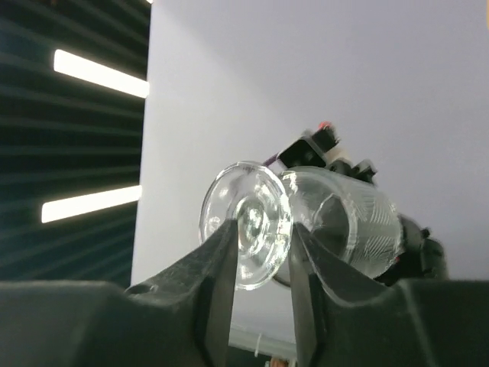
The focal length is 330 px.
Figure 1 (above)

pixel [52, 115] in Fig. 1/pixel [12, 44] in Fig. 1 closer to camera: pixel [12, 44] in Fig. 1
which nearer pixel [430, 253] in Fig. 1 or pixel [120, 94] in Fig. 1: pixel [430, 253] in Fig. 1
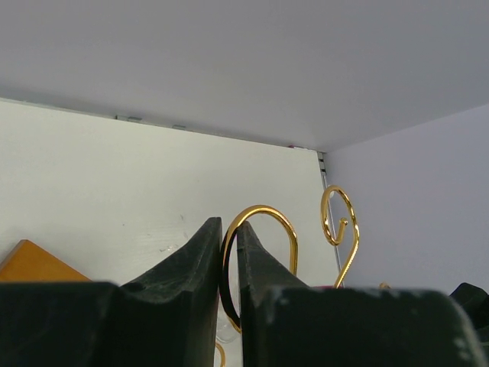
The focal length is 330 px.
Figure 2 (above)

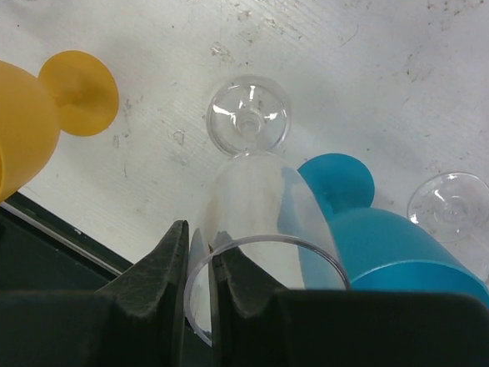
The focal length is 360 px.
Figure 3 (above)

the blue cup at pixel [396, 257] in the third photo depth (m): 0.17
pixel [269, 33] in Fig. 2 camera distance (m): 0.38
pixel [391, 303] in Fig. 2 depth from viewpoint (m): 0.03
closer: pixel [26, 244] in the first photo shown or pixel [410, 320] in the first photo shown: pixel [410, 320] in the first photo shown
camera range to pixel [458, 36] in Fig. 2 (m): 0.44
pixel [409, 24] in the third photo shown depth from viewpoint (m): 0.28
